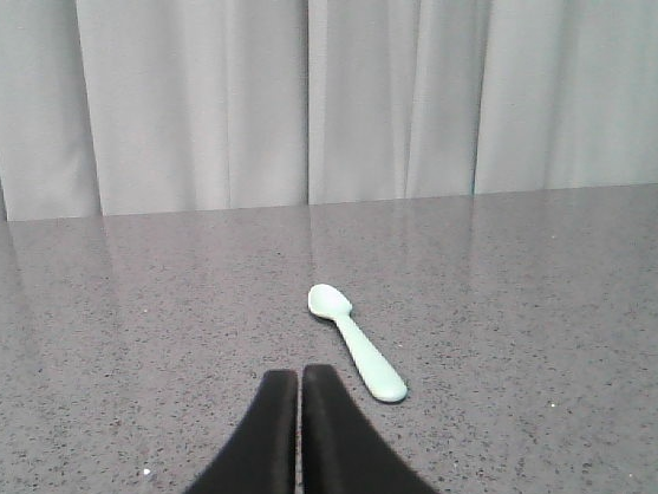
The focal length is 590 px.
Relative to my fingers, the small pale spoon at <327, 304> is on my right.
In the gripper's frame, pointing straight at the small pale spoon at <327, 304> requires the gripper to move down.
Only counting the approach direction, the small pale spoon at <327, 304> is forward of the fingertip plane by 12.4 inches.
